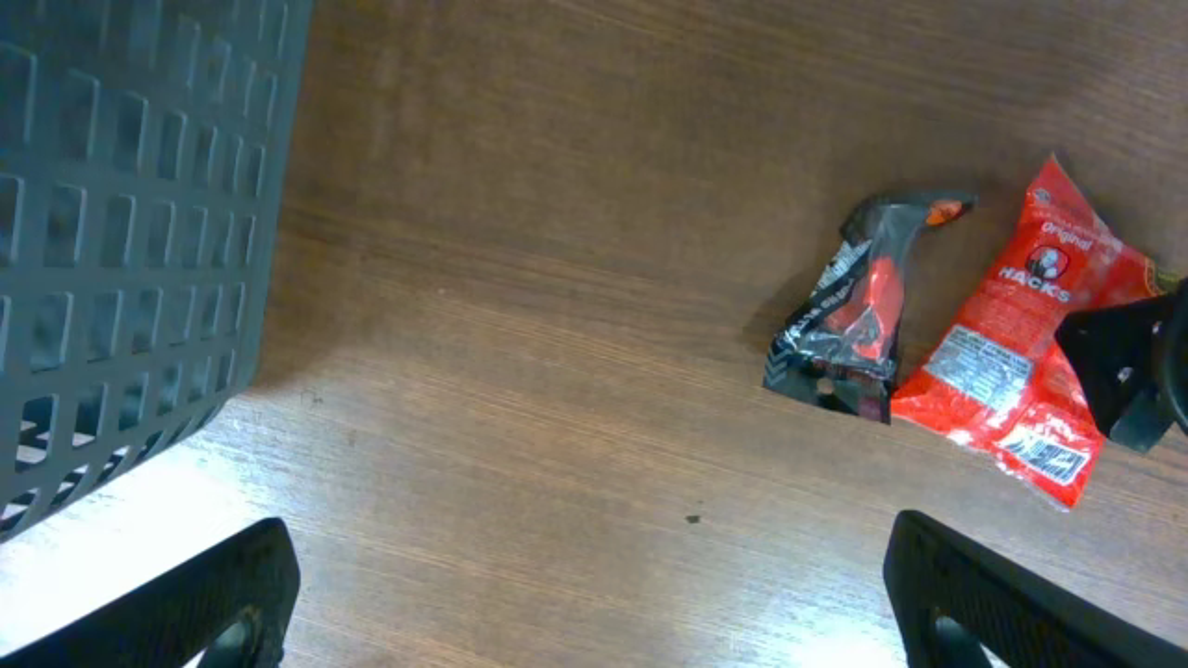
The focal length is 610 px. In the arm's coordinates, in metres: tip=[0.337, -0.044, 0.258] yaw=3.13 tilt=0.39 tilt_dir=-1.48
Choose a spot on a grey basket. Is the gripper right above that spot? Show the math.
Grey basket: pixel (151, 84)
Where the gripper would land: (613, 363)
Error right in the picture ~ -0.173 m
Error up in the picture ~ 0.118 m
Picture right, in the arm's axes = (cos(yaw), sin(yaw)) = (cos(3.13), sin(3.13)) = (-1.000, 0.012)
Picture up, in the arm's axes = (-sin(yaw), cos(yaw)) = (-0.012, -1.000)
Move = error right * picture right + error up * picture up = -0.173 * (-1.000, 0.012) + 0.118 * (-0.012, -1.000) = (0.172, -0.120) m
Target = tip + move = (0.337, -0.044) + (0.172, -0.120) = (0.509, -0.164) m
Distance to move = sqrt(0.172**2 + (-0.120)**2) = 0.210 m
Lined up (within 0.02 m)? 0.210 >= 0.02, so no
